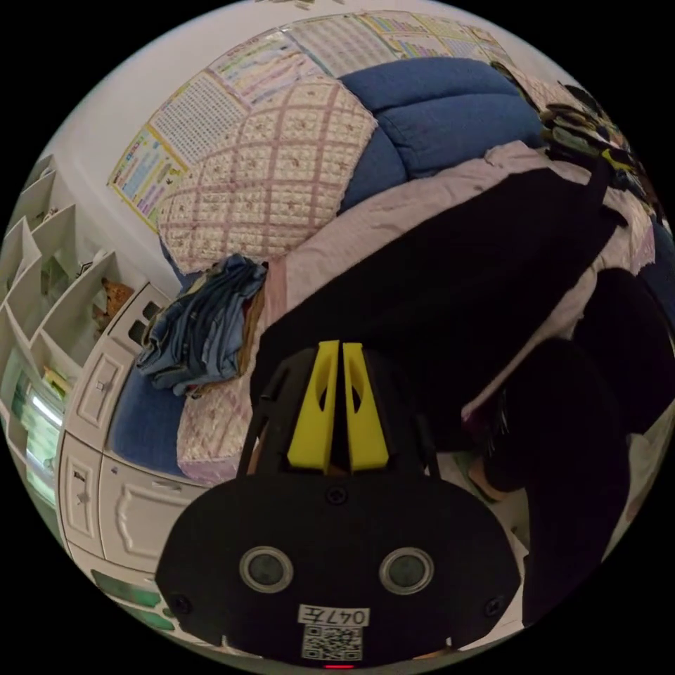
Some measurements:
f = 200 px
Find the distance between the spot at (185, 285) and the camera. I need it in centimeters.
110.3 cm
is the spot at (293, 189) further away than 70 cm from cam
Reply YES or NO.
YES
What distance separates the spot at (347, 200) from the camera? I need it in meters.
0.920 m
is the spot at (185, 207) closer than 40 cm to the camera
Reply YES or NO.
NO
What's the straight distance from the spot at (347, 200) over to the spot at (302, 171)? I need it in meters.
0.290 m
